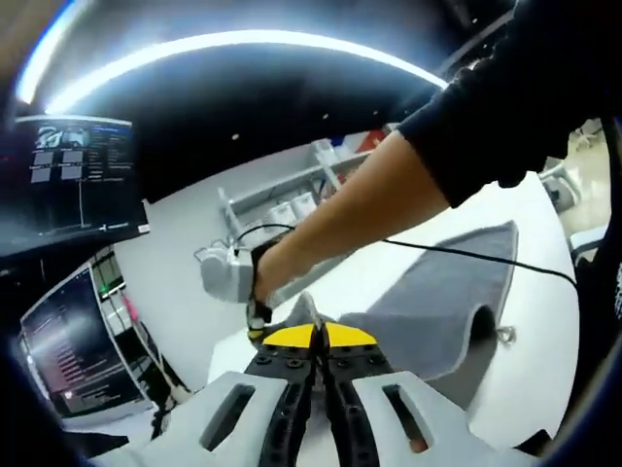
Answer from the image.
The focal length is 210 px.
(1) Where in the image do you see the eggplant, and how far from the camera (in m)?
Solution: No eggplant visible
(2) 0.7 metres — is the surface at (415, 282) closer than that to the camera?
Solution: Yes
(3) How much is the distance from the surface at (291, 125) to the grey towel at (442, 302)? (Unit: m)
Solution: 3.3 metres
